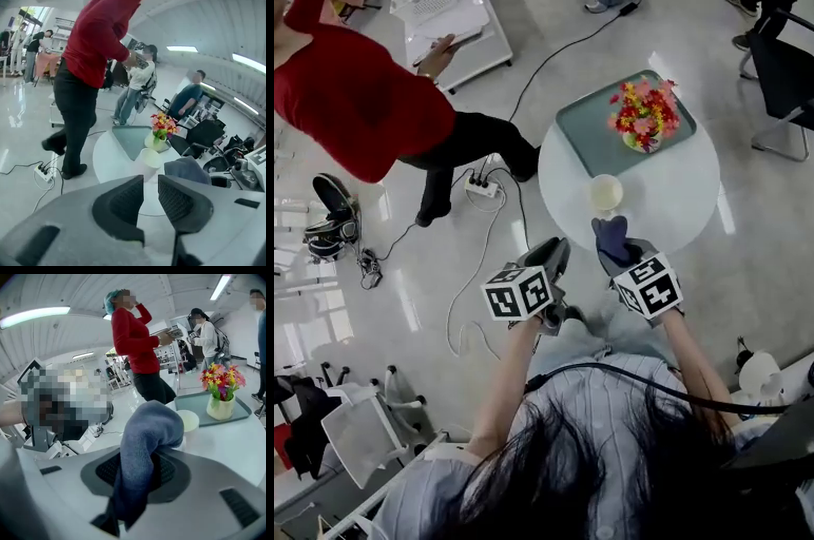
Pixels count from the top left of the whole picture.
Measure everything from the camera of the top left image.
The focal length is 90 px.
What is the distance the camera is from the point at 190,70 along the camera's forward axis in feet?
10.419

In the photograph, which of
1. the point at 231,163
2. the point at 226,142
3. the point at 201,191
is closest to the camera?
the point at 201,191

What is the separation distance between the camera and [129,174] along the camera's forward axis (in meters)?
0.297

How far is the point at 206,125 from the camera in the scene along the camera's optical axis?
1.184 metres

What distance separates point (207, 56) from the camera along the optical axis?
1.593 metres

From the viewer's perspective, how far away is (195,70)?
114.06 inches

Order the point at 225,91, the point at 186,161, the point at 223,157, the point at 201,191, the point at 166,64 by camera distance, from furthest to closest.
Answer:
the point at 166,64, the point at 225,91, the point at 223,157, the point at 186,161, the point at 201,191

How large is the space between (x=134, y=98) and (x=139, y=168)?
132.0 centimetres

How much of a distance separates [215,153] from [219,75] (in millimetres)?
3107

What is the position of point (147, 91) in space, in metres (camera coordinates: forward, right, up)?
(1.345, 0.221, 0.666)

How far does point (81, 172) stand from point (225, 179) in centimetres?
104.6

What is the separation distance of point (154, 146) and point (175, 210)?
0.365 metres

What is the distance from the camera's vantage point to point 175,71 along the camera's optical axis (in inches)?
143.97

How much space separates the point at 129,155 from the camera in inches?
14.58

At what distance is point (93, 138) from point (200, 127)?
1693 millimetres

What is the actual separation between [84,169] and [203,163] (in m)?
2.633

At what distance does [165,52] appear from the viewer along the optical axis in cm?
286.8

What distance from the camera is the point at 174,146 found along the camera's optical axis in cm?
105.4

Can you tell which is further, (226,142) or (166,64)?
(166,64)

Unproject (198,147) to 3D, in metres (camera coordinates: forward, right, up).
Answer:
(1.039, 0.910, -0.215)

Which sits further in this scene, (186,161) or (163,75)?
(163,75)

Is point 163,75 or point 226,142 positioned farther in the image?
point 163,75

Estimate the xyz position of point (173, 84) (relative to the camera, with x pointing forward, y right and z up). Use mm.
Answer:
(3783, 1933, 2424)
